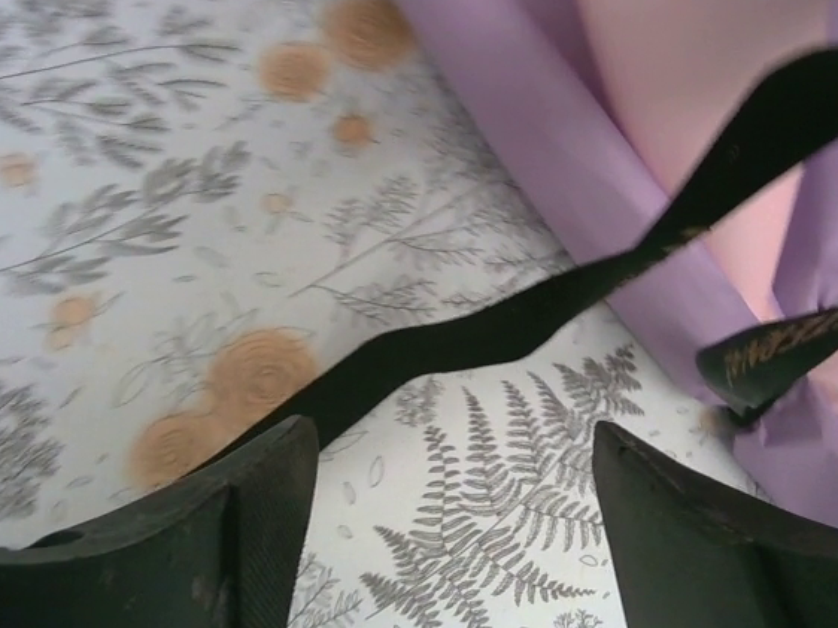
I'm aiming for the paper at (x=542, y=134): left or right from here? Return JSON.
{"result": "right"}
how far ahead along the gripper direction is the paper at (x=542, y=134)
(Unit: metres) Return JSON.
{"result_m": 0.126}
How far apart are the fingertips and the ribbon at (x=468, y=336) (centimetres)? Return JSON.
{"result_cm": 10.7}
